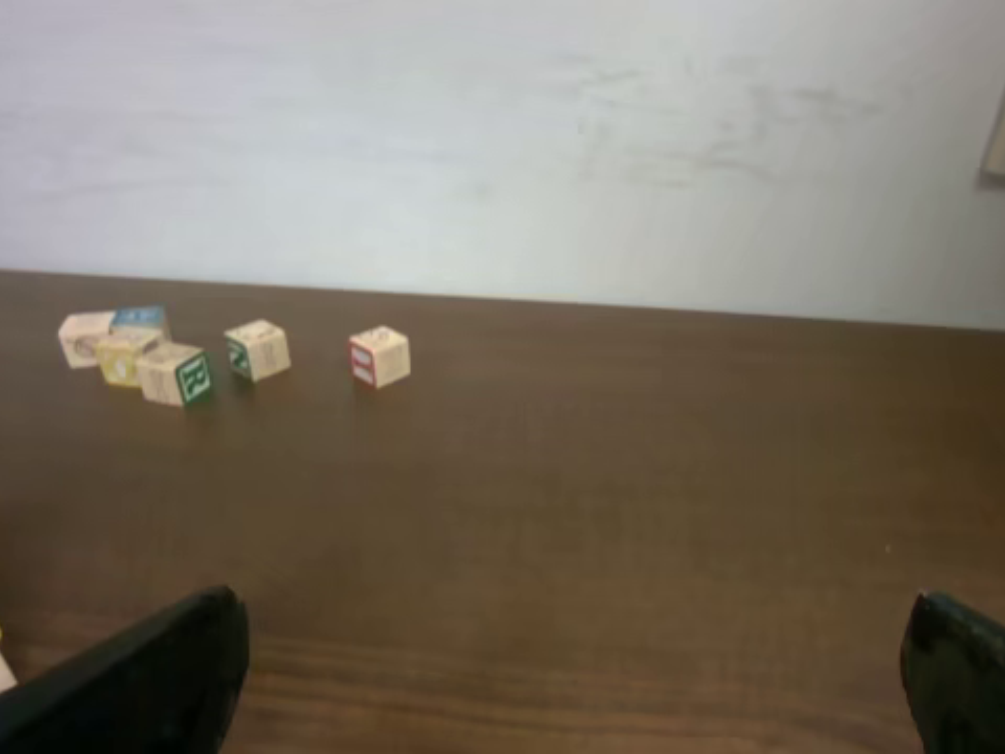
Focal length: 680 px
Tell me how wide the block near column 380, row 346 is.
1.6 inches or so.

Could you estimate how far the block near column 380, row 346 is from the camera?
Maybe 18.6 inches.

